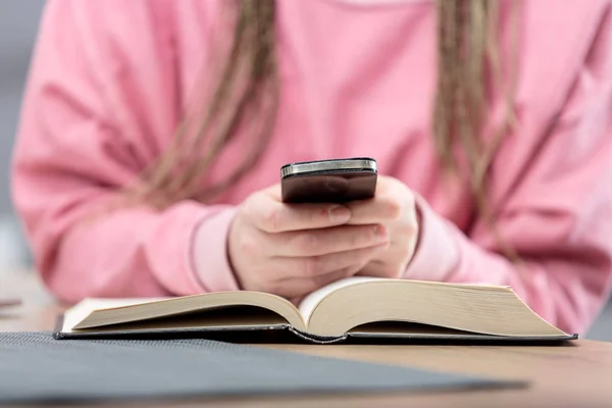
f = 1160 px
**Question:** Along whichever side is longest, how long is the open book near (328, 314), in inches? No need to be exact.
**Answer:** About 13 in.

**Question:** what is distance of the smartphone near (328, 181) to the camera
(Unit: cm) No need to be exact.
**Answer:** It's 72 cm away.

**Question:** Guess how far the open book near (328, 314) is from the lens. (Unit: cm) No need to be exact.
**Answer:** Somewhere near 73 cm.

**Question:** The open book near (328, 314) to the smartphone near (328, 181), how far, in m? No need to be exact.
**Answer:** That's roughly 0.08 m.

